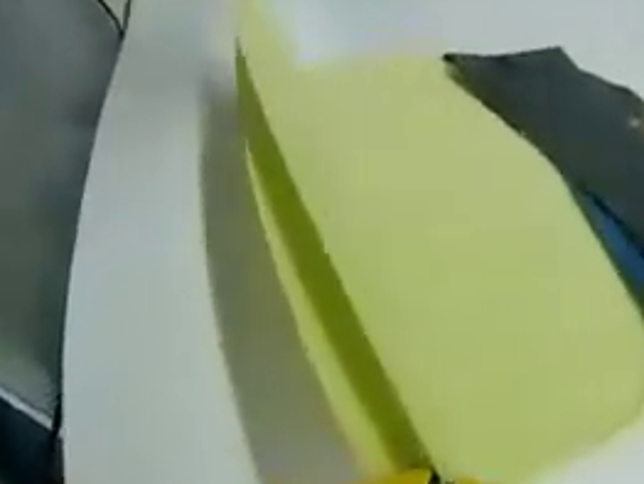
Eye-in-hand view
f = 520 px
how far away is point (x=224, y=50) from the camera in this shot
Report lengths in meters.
0.482
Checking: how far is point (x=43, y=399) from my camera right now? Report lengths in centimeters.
23.3
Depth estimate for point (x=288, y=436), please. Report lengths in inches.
8.6
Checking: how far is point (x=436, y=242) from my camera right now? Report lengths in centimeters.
29.9
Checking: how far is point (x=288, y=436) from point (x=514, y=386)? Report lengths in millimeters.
109
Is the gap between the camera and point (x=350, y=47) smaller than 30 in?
Yep.
